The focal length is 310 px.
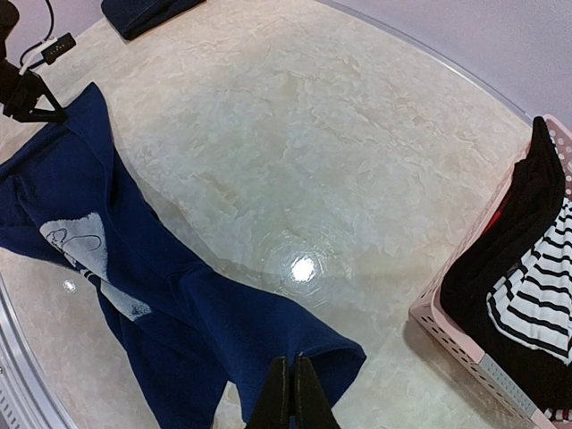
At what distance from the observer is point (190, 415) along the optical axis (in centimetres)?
23.1

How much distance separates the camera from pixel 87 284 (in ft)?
0.968

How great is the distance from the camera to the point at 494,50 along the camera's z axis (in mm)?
342

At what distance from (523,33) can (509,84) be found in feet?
0.308

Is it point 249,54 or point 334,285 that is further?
point 249,54

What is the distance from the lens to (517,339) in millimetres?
193

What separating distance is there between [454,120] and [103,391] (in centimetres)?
53.7

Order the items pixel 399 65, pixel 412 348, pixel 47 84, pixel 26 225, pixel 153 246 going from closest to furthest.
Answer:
pixel 412 348
pixel 153 246
pixel 26 225
pixel 399 65
pixel 47 84

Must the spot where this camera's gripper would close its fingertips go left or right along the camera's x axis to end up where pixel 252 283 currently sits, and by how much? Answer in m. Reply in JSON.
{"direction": "left", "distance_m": 0.035}

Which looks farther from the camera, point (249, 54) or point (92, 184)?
point (249, 54)

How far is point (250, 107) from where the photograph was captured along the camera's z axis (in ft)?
1.228

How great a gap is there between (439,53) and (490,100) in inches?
4.70

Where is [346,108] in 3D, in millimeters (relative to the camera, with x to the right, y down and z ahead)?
(74, -132, 366)

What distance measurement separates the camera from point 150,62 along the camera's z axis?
0.433 metres

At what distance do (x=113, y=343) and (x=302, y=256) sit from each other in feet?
0.735

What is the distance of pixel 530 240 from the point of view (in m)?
0.169

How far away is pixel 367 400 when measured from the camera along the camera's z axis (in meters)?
0.240

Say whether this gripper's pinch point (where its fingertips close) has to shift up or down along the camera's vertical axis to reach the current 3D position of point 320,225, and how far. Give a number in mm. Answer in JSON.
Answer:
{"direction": "up", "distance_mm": 40}

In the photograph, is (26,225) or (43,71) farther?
(43,71)

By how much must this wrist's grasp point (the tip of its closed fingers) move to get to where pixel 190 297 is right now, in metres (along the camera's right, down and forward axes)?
(-0.089, 0.023, 0.167)

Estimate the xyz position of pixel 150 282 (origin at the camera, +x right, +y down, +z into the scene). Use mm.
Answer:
(-136, 69, 277)

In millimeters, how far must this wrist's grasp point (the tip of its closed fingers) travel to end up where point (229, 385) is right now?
199

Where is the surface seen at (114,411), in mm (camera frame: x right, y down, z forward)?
(-183, 210, 239)

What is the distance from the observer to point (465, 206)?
1.006ft

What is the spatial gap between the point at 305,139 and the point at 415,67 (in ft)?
0.723

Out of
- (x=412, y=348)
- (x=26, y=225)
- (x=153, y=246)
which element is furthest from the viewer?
(x=26, y=225)

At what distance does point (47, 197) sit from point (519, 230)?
0.531m
